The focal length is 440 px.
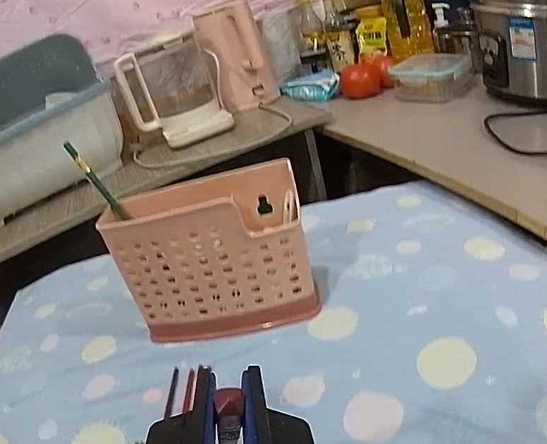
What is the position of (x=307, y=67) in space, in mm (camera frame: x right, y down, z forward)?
(96, -411, 1109)

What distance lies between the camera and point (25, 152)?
0.71 meters

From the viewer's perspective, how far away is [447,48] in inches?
39.10

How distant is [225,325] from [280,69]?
899 mm

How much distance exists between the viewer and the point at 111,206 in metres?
0.42

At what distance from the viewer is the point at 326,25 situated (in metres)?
1.12

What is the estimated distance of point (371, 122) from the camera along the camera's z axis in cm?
79.4

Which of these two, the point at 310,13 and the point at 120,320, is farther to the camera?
the point at 310,13

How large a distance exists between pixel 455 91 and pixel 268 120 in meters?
0.39

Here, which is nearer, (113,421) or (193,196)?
(113,421)

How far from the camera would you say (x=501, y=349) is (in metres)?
0.33

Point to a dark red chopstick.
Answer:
[228,403]

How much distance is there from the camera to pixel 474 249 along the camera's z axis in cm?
46.0

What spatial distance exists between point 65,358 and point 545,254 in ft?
1.85

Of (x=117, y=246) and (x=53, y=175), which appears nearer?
(x=117, y=246)

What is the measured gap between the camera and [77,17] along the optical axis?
0.89 meters

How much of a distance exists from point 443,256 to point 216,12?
70.3 cm

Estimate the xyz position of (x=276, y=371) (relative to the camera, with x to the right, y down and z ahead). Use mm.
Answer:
(4, 133, 376)
